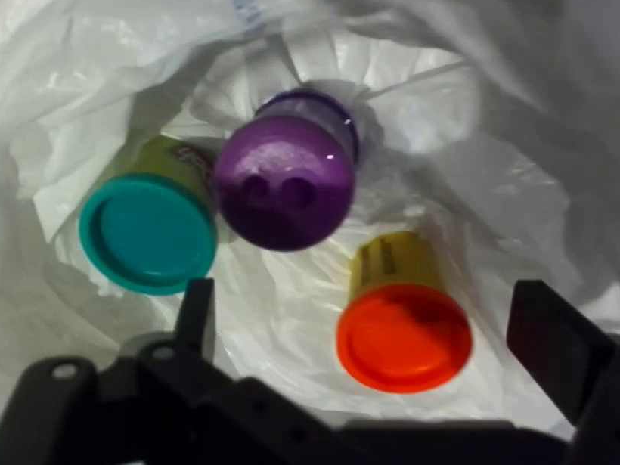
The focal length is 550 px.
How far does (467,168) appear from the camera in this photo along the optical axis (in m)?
0.22

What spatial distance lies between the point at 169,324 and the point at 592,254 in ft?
0.62

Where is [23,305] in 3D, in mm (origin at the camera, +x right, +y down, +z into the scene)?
(-123, 32, 229)

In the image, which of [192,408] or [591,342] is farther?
[591,342]

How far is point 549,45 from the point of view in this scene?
0.12 meters

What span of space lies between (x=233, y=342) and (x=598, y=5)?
0.21 metres

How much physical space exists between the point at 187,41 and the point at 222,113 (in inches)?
3.46

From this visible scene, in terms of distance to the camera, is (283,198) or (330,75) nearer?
(283,198)

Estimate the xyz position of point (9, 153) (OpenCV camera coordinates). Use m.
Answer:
(-0.101, -0.027, 0.179)

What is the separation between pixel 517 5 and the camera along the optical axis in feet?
0.37

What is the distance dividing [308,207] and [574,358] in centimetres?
8.1

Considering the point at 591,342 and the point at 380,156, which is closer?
the point at 591,342

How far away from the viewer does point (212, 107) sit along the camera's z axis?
21.8cm

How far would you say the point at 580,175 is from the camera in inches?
8.73

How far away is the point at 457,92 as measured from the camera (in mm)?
208

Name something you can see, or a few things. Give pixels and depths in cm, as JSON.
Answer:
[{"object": "purple container", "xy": [284, 181], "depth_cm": 17.0}, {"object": "red-lidded tub", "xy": [404, 336], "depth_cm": 21.9}, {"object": "teal-lidded tub", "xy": [147, 234], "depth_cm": 20.0}]

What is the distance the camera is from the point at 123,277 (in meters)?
0.21

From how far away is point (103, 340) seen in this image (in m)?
0.26
